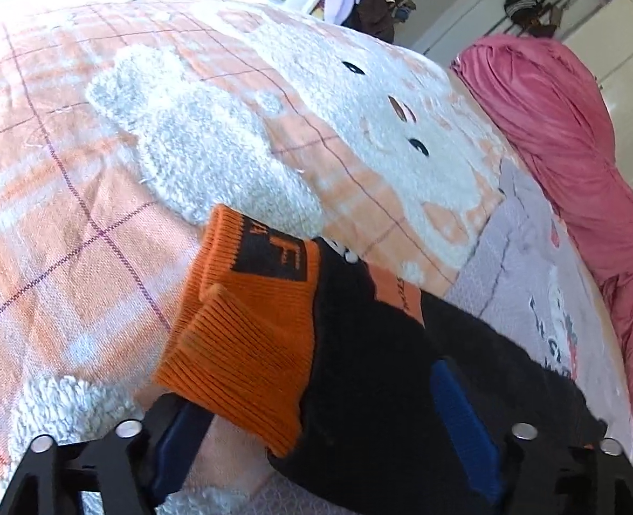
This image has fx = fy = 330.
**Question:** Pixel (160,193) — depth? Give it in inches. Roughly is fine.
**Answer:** Depth: 5 inches.

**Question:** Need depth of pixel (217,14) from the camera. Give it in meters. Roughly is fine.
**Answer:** Looks like 0.25 meters.

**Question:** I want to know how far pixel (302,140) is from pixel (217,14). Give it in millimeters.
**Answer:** Somewhere around 192 millimeters.

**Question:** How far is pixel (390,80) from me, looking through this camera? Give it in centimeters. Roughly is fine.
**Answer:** Somewhere near 39 centimeters.

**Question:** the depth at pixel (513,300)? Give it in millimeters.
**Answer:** Somewhere near 254 millimeters.

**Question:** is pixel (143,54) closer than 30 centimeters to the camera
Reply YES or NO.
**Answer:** YES

